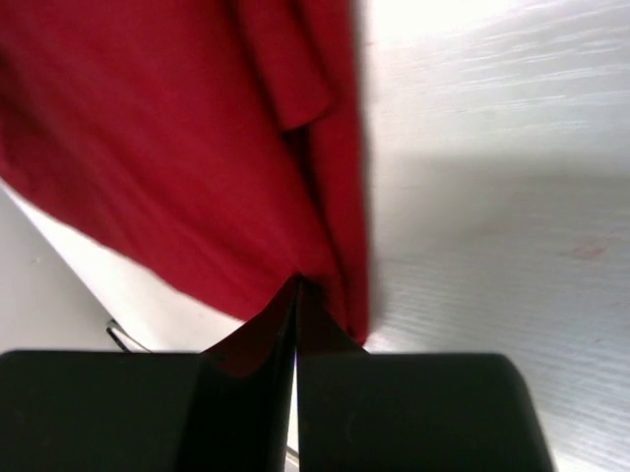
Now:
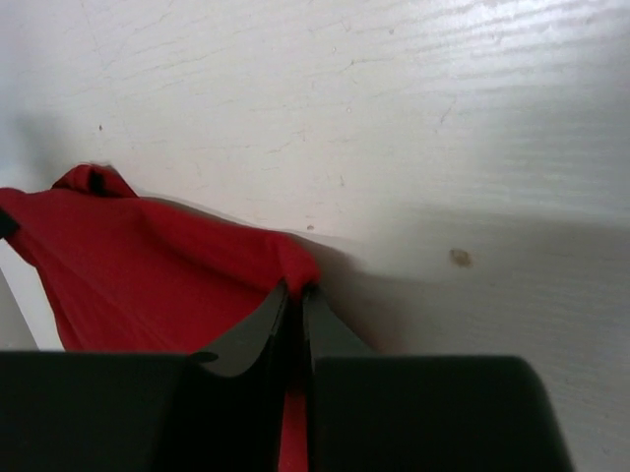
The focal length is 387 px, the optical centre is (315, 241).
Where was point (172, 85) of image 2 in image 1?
out of view
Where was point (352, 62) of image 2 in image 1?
out of view
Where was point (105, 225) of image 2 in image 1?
out of view
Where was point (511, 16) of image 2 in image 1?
out of view
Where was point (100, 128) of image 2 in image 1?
out of view
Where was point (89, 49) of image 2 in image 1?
out of view
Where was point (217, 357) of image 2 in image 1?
on the gripper
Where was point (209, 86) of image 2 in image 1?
out of view
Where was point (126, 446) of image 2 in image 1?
on the gripper
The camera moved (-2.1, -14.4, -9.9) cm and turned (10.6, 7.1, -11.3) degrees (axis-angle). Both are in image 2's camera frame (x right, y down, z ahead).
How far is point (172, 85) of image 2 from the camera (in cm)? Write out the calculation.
In image 1: out of view, so can't triangulate
Depth ≈ 16.2 cm
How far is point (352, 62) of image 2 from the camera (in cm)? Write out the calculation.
In image 1: out of view, so can't triangulate
Depth ≈ 10.8 cm
